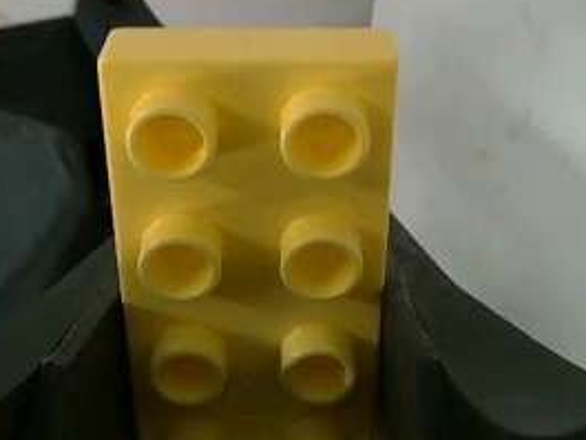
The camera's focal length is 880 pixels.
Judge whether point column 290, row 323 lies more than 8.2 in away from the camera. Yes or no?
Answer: No.
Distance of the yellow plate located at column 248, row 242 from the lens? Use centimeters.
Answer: 10.3 cm.
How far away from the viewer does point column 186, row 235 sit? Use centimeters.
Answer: 9.8 cm.
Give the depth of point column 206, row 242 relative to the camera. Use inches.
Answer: 3.9 in.
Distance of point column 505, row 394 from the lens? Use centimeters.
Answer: 7.5 cm.
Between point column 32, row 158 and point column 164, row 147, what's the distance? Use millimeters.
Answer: 97 mm.
